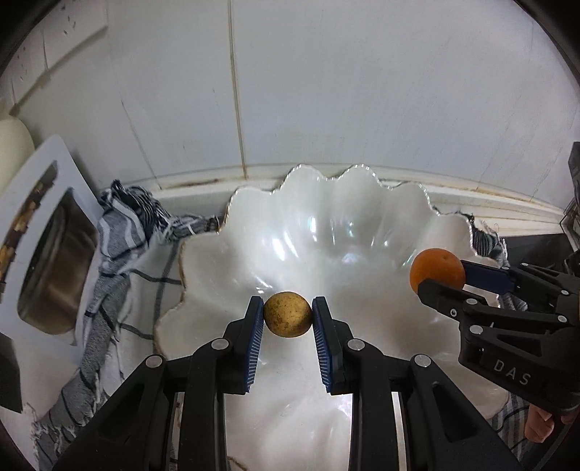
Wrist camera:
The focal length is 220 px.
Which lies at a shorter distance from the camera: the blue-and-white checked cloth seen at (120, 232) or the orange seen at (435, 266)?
orange
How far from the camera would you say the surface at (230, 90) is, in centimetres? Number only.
14.8
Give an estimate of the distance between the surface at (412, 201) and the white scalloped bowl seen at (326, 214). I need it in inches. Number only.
3.7
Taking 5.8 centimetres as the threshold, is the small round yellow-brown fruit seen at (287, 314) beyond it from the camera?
Yep.
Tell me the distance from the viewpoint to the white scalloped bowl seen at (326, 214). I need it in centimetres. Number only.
21.2
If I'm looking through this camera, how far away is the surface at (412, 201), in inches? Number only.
8.0
